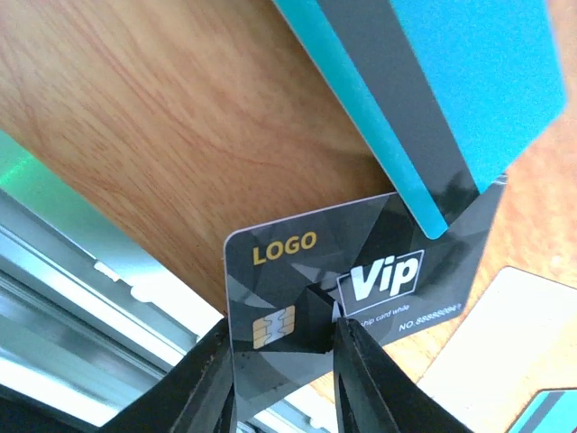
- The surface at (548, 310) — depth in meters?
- The surface at (548, 310) is at a depth of 0.137 m.
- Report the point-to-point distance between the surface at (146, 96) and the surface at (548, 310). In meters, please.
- The segment joining the surface at (146, 96) and the surface at (548, 310) has a length of 0.159 m.
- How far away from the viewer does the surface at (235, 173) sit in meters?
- Relative to the camera, the surface at (235, 173) sits at a depth of 0.079 m.
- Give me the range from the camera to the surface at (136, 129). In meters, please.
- The camera is separated from the surface at (136, 129) by 0.070 m.
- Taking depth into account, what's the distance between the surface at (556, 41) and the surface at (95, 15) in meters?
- The Euclidean distance from the surface at (556, 41) to the surface at (95, 15) measures 0.103 m.
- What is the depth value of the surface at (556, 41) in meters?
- The camera's distance to the surface at (556, 41) comes out to 0.086 m.
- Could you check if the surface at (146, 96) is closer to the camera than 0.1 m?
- yes
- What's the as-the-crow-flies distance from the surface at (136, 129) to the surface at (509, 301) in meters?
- A string stretched from the surface at (136, 129) to the surface at (509, 301) would measure 0.135 m.
